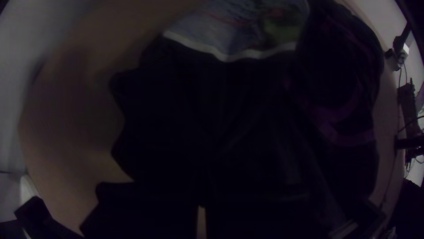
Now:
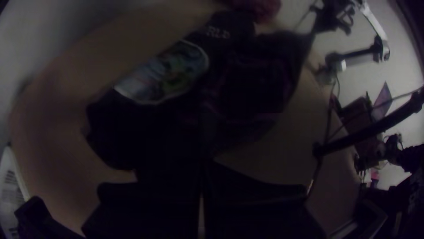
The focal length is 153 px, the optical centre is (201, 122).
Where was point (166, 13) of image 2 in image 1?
out of view
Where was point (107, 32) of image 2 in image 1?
out of view
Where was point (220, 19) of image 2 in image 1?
out of view
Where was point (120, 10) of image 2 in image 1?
out of view
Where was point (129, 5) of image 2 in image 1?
out of view
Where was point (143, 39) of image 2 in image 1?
out of view
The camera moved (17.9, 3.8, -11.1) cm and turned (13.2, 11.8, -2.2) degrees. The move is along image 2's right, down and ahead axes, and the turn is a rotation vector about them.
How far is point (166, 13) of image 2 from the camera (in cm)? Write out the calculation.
In image 1: out of view, so can't triangulate
Depth ~ 41.6 cm
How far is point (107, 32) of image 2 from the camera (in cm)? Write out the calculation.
In image 1: out of view, so can't triangulate
Depth ~ 33.7 cm
